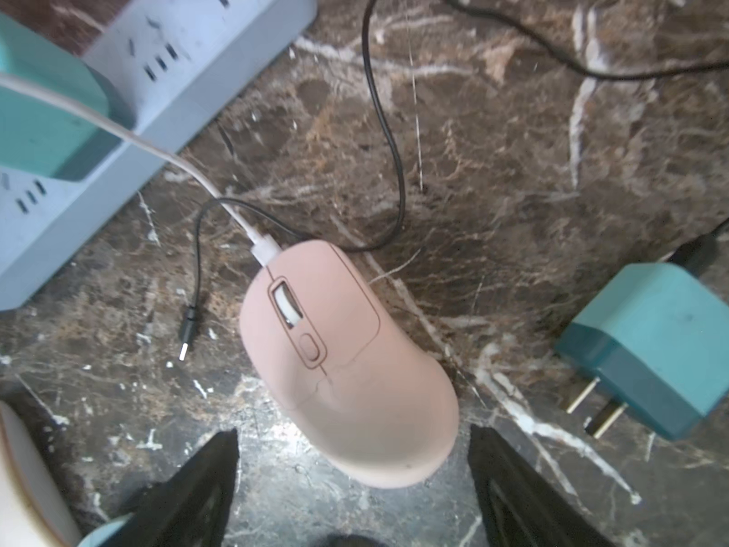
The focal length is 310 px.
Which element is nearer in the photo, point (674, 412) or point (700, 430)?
point (674, 412)

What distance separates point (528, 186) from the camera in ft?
0.451

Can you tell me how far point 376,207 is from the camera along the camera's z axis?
14.5 cm

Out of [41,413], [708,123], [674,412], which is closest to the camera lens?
[674,412]

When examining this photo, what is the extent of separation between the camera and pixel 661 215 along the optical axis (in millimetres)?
132

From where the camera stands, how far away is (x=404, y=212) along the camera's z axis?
5.66 inches

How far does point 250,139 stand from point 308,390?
117 mm

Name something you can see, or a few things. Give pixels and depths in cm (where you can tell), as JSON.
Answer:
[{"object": "pink wireless mouse", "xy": [344, 364], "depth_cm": 11.1}, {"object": "white cable", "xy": [184, 166]}, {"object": "thin black cable", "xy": [397, 158]}]

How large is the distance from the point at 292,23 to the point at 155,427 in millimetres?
201

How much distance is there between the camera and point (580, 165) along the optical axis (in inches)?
5.31

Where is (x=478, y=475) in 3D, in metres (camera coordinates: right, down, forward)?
(0.034, 0.056, 0.092)

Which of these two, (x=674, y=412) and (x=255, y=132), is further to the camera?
(x=255, y=132)

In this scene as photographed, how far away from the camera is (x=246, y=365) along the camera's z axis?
15.4 cm

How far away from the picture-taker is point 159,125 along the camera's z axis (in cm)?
13.5

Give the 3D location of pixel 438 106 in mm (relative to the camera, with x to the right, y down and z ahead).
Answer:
(34, -72, 141)

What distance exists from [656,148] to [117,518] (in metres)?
0.295

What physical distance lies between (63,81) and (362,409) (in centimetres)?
14.9

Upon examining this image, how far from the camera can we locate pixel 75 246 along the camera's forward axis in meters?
0.158
